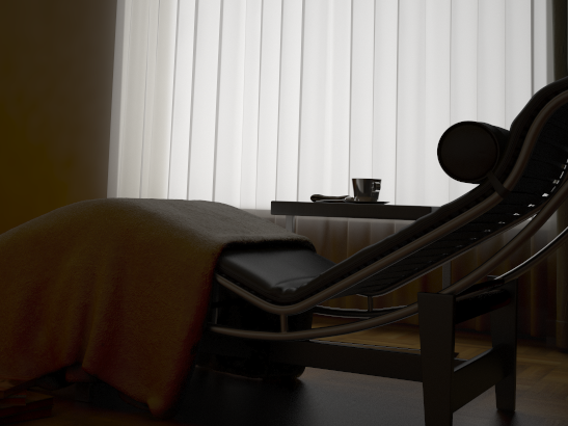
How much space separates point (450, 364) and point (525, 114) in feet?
1.73

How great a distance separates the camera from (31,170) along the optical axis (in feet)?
16.0

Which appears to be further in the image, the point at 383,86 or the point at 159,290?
the point at 383,86

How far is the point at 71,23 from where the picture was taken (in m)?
4.78

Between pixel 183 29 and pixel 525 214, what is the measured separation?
93.6 inches

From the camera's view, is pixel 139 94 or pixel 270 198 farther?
pixel 139 94

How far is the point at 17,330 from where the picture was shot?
2.42 m

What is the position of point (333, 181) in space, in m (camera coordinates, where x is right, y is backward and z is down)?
(0.21, -4.05, -0.14)

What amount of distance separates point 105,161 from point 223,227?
7.84 ft

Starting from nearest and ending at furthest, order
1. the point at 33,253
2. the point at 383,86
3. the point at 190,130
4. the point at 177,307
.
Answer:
1. the point at 177,307
2. the point at 33,253
3. the point at 383,86
4. the point at 190,130

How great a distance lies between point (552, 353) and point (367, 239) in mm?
868

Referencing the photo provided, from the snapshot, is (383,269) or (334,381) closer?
(383,269)

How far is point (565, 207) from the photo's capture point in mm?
3549

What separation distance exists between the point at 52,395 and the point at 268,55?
2.21m

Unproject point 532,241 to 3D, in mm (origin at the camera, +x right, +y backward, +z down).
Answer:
(947, -3680, 101)

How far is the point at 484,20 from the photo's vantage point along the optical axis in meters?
3.76

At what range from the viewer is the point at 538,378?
3.01m

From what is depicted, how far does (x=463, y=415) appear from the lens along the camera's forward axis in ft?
8.00

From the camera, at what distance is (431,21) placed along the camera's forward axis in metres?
3.88

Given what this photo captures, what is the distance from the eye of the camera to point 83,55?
187 inches

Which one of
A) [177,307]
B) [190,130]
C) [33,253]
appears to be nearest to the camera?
[177,307]

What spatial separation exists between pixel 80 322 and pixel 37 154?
108 inches

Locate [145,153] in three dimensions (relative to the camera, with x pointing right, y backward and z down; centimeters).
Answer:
(-68, -446, -29)
